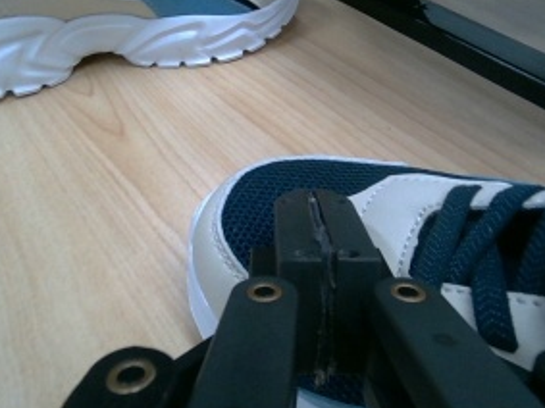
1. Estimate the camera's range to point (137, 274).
6 inches
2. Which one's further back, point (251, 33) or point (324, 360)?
point (251, 33)
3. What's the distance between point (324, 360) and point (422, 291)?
1 inch
